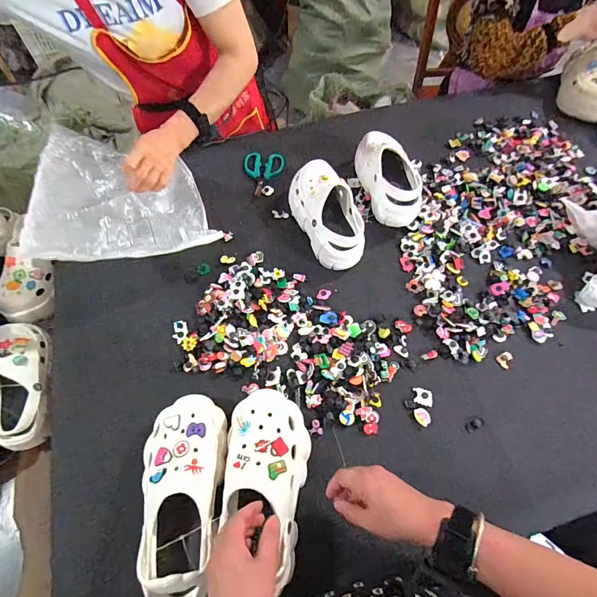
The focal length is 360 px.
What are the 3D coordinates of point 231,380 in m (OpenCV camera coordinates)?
(-0.118, 0.144, 0.642)

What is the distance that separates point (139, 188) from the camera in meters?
0.640

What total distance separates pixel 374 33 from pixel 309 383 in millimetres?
1931

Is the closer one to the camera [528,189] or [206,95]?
[206,95]

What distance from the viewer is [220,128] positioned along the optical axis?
0.878 meters

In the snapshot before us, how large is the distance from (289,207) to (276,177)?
0.366 feet

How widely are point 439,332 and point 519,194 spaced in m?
0.403

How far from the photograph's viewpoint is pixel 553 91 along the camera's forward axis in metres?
1.053

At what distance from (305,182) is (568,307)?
0.569 m

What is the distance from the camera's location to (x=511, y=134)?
93.2 cm

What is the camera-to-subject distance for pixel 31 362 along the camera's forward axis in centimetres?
68.6

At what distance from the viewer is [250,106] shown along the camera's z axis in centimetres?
89.2

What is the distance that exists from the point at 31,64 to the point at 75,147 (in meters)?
2.186

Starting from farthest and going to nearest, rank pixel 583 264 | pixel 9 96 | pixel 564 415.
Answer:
pixel 9 96
pixel 583 264
pixel 564 415

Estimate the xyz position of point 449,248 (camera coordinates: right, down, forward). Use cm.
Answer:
(31.2, -10.4, 75.3)

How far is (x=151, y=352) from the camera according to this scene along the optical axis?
66.6 centimetres

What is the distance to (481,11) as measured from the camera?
0.992m

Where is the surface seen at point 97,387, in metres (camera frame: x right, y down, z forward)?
(-0.349, 0.154, 0.633)

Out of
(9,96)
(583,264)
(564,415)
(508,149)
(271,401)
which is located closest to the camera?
(271,401)

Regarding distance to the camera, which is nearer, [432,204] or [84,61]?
[84,61]

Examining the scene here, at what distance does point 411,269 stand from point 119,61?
668 millimetres

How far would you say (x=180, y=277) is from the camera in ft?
2.412

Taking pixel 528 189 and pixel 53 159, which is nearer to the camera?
pixel 53 159
